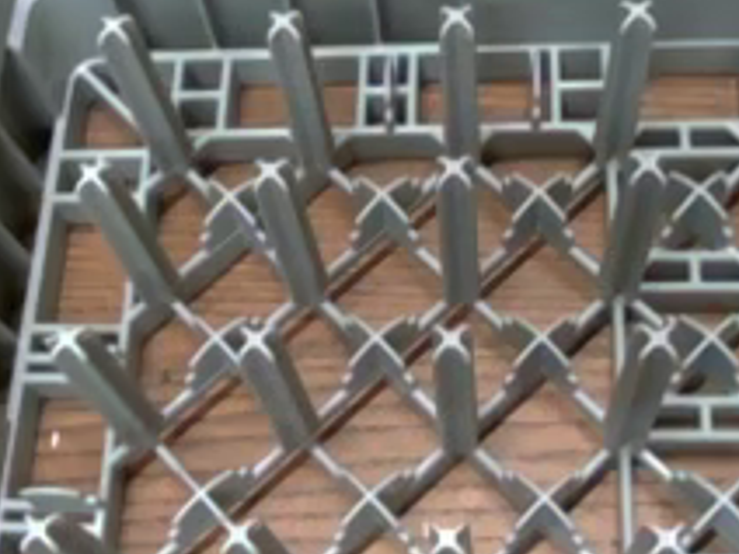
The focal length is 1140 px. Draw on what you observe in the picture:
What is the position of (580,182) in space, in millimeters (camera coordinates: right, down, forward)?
(74, -32, 402)

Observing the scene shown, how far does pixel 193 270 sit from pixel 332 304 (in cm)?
5.1

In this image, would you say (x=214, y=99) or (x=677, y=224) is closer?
(x=677, y=224)

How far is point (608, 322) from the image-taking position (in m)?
0.39

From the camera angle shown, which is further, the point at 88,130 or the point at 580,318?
the point at 88,130

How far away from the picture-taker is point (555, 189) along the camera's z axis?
39.9cm

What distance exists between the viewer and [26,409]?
380mm

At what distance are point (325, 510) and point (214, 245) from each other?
0.341ft

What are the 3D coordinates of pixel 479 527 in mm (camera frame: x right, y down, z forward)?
(35, 80, 356)

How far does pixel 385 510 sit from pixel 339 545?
0.060ft

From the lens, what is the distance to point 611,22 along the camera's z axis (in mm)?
411

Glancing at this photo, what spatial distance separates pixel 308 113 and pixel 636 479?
0.16 meters

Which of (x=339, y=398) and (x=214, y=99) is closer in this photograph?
(x=339, y=398)

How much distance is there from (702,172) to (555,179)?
0.05 metres

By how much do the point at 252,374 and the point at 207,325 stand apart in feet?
0.25

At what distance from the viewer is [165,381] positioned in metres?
0.39

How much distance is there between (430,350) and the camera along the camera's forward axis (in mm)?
389

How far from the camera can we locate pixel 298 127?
0.39m

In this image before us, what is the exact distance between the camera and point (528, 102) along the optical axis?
16.80 inches

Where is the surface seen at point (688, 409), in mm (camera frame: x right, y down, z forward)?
(102, 43, 360)

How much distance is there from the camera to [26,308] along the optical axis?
0.40 metres
